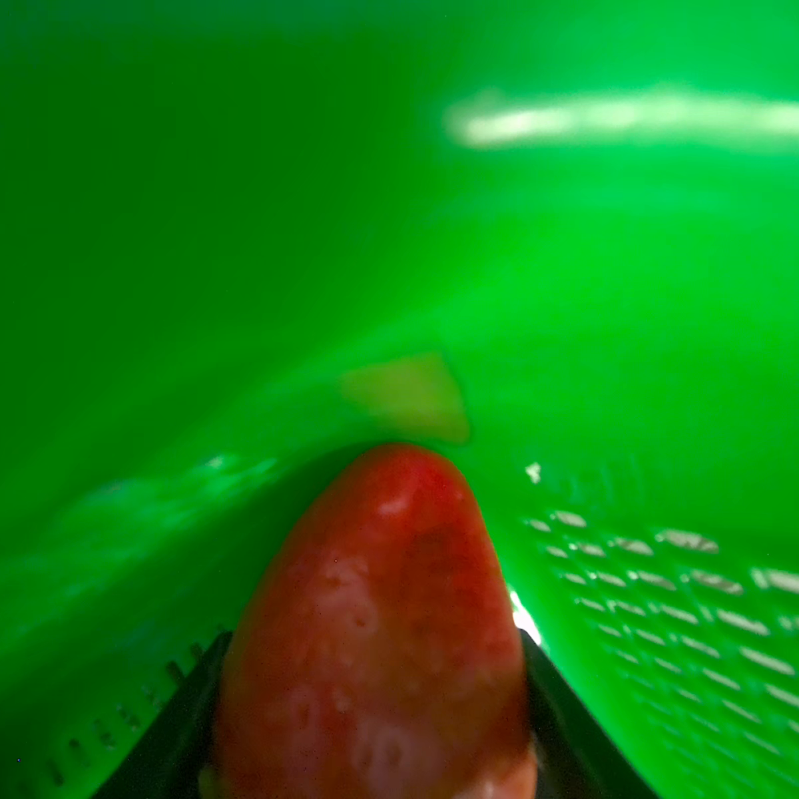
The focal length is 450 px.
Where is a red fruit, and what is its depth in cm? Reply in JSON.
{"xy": [374, 700], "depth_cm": 6.8}
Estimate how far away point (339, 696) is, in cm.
6.7
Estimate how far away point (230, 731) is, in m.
0.068
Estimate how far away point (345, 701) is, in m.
0.067
